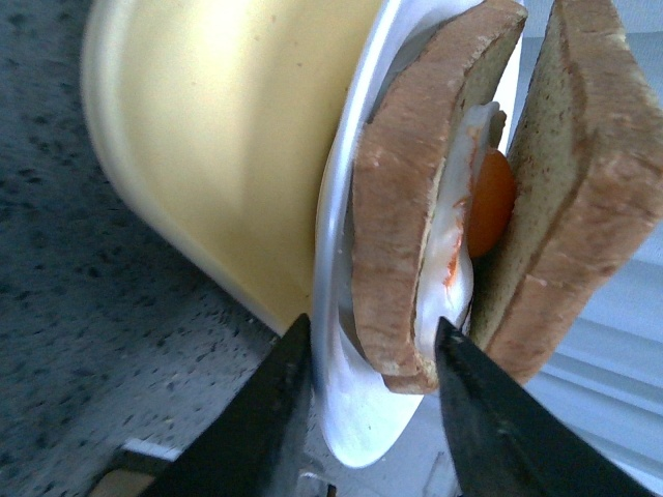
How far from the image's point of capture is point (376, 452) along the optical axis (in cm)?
13.9

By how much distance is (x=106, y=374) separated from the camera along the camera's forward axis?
8.9 cm

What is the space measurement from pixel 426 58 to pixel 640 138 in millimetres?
51

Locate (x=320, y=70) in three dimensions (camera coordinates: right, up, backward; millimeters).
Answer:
(-3, 51, -115)

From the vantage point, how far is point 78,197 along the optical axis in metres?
0.074

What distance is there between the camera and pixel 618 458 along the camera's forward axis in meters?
0.930

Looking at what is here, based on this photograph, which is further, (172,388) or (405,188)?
(172,388)

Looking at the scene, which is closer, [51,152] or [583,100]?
[51,152]

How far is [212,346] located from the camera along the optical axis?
0.377 feet

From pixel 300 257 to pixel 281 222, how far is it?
0.016 m

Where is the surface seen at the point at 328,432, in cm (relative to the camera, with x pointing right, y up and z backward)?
(-0.1, -4.6, -10.6)

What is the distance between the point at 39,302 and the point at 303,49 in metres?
0.083

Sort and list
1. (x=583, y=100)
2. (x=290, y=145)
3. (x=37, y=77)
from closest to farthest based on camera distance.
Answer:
1. (x=37, y=77)
2. (x=583, y=100)
3. (x=290, y=145)

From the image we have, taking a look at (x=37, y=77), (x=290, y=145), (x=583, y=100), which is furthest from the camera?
(x=290, y=145)

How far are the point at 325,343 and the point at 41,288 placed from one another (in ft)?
0.182

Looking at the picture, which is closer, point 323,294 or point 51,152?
point 51,152

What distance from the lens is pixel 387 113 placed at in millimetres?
85

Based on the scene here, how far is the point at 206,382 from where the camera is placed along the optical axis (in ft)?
0.381

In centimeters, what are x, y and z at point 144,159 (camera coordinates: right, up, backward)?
(-3.2, 1.6, -7.1)

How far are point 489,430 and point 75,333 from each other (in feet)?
0.264

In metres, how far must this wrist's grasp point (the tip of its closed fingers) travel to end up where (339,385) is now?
0.018

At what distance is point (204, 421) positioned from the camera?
0.393 feet

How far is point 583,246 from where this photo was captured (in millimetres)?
85

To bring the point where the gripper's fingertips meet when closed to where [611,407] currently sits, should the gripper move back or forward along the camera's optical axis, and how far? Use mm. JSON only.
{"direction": "forward", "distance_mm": 639}

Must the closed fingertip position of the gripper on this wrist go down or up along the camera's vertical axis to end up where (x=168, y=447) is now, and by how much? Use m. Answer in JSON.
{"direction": "down", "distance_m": 0.033}

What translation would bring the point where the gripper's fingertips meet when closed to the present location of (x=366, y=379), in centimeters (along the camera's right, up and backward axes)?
(0.1, -2.0, -2.5)

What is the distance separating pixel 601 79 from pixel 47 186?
11.5 centimetres
